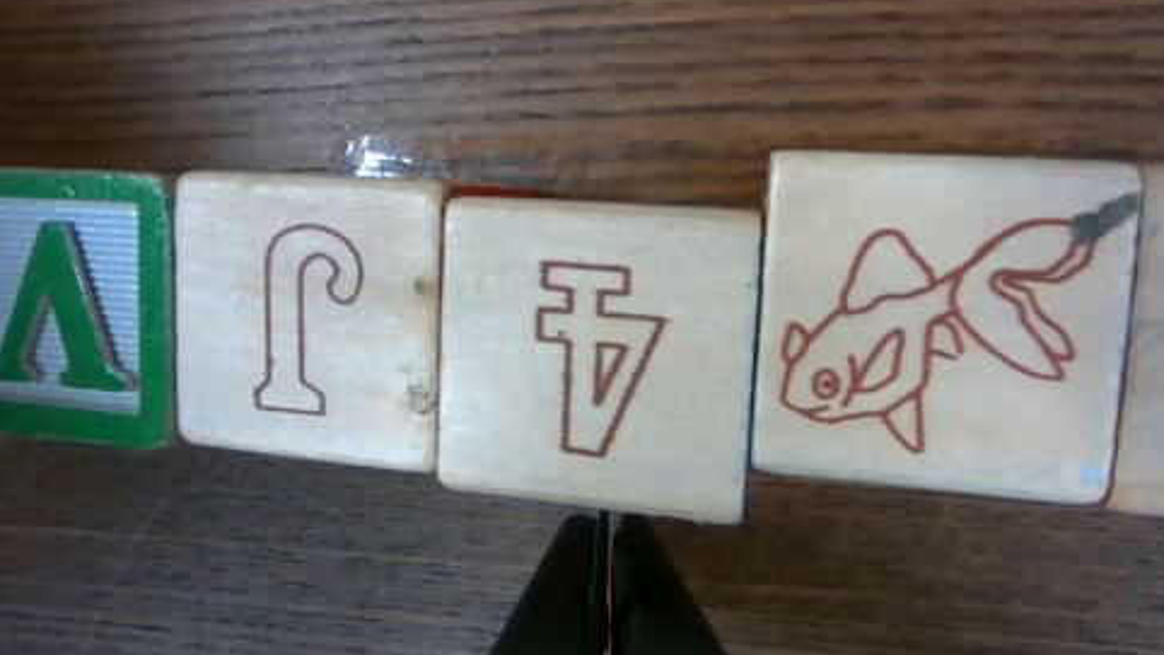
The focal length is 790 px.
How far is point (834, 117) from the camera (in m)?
0.10
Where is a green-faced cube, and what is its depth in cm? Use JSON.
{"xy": [54, 233], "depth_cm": 8.4}
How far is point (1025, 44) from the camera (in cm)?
9.1
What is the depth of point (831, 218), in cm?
6.8
